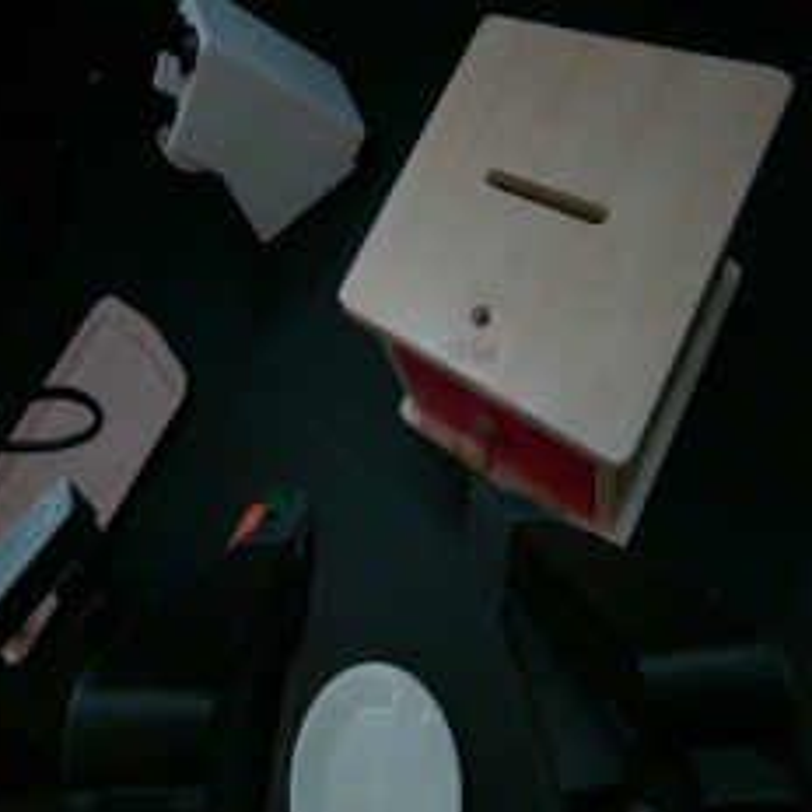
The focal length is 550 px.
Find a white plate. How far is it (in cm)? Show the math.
Position in the image: (376, 775)
Edges: (292, 780), (460, 780)
Apparent span = 460 - 292 = 168 px
Actual span ≈ 9.6 cm
Distance = focal length * actual span / apparent span = 550 * 9.6 / 168 = 31.4 cm
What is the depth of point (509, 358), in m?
0.227
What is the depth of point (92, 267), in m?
0.579
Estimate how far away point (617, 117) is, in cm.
24.1
